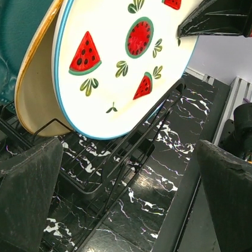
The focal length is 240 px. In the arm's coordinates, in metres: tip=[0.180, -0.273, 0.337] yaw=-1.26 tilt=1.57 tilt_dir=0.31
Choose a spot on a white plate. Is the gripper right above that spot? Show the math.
White plate: pixel (127, 46)
Going straight down, the gripper lands at: (93, 247)
Offset right in the image ≈ -0.004 m
Offset up in the image ≈ 0.116 m
Image right, in the arm's axes = (cos(yaw), sin(yaw)) = (cos(-1.26), sin(-1.26)) = (0.306, -0.952)
Image up, in the arm's axes = (-sin(yaw), cos(yaw)) = (0.952, 0.306)
Move = offset right × image right + offset up × image up = -0.004 × (0.306, -0.952) + 0.116 × (0.952, 0.306) = (0.109, 0.039) m
Target = tip + move = (0.180, -0.273) + (0.109, 0.039) = (0.289, -0.234) m
Length of the move = √(0.109² + 0.039²) = 0.116 m
Lined up (within 0.02 m)? 0.116 ≥ 0.02, so no
